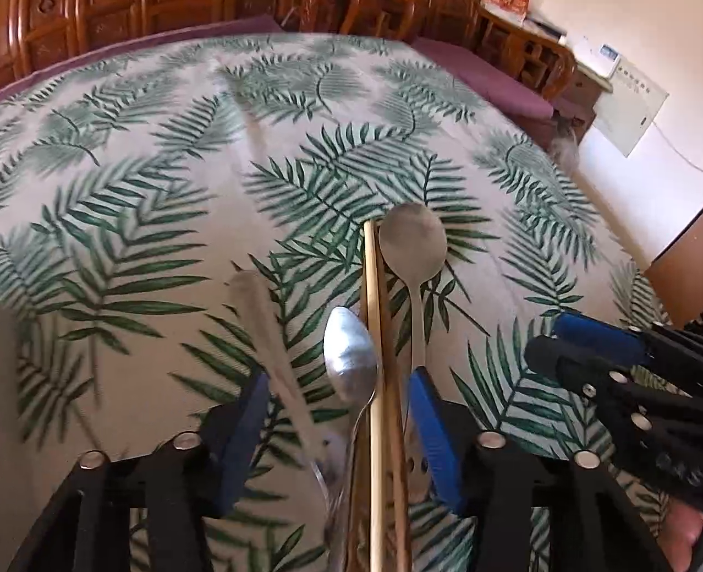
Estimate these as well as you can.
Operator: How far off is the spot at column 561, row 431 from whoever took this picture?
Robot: Approx. 15.3 cm
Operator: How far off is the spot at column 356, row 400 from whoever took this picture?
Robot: Approx. 12.7 cm
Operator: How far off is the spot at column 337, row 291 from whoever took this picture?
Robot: Approx. 17.4 cm
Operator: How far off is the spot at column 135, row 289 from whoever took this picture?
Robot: Approx. 14.8 cm
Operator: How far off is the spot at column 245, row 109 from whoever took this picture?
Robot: Approx. 25.8 cm
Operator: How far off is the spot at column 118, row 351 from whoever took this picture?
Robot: Approx. 12.9 cm
